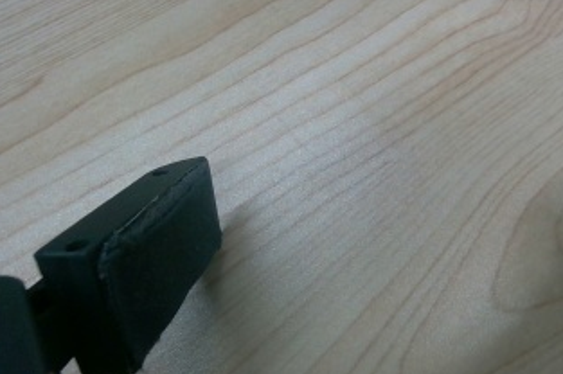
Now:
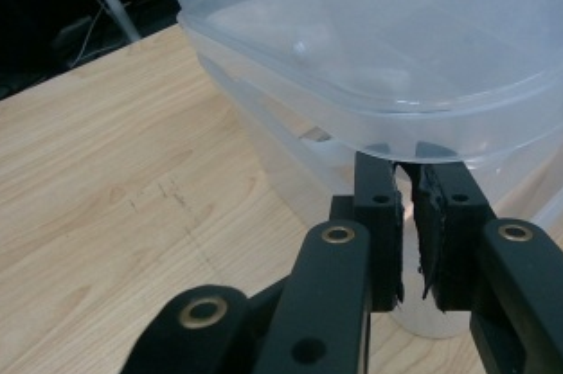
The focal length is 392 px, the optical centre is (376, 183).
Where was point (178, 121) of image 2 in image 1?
out of view
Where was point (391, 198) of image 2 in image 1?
on the gripper
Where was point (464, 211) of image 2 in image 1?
on the gripper
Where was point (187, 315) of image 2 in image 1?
on the gripper
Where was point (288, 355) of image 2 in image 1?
on the gripper
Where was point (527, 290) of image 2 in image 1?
on the gripper
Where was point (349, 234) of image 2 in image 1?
on the gripper
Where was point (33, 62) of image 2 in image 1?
out of view
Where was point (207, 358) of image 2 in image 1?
on the gripper
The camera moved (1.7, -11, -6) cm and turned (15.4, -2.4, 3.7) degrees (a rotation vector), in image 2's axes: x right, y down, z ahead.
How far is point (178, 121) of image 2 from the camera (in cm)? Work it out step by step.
Same point in image 1: out of view, so can't triangulate
Depth by eye ≈ 31.6 cm
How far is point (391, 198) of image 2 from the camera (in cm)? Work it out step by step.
Same point in image 1: it moves with the camera, so can't triangulate
Depth by eye ≈ 8.7 cm
